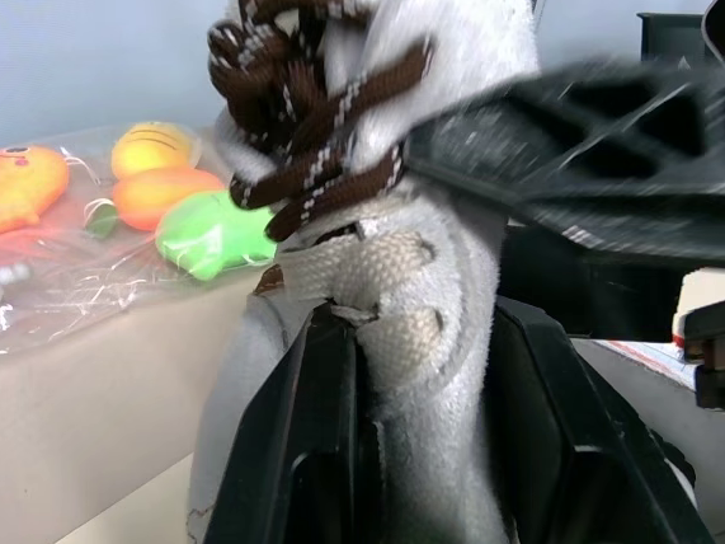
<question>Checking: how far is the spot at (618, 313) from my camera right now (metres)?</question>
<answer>0.115m.</answer>
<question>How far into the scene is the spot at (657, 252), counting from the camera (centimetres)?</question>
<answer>6.1cm.</answer>
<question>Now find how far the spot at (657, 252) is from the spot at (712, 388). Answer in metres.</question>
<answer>0.061m.</answer>
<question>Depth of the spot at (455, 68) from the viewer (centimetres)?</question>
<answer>7.5cm.</answer>
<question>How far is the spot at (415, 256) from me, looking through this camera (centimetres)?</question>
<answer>7.1cm.</answer>
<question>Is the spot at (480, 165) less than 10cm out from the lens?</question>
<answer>Yes.</answer>
